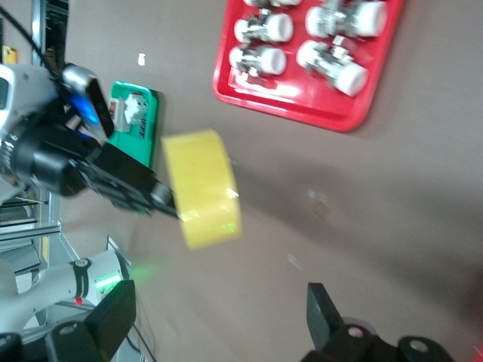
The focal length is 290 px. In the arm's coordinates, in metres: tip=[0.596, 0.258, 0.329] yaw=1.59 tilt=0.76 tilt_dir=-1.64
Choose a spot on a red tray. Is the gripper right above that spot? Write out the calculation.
Red tray: pixel (296, 96)
Where the gripper would land: (397, 212)
Offset right in the image ≈ -0.160 m
Offset up in the image ≈ 0.186 m
Image right, in the arm's axes = (cos(yaw), sin(yaw)) = (cos(1.59), sin(1.59)) = (-0.019, 1.000)
Image up, in the arm's axes = (-sin(yaw), cos(yaw)) = (-1.000, -0.019)
Move = offset right × image right + offset up × image up = -0.160 × (-0.019, 1.000) + 0.186 × (-1.000, -0.019) = (-0.183, -0.164) m
Goal = tip + move = (0.596, 0.258) + (-0.183, -0.164) = (0.413, 0.094) m
Length of the move = √((-0.183)² + (-0.164)²) = 0.246 m
Lined up (within 0.02 m)? 0.246 ≥ 0.02, so no
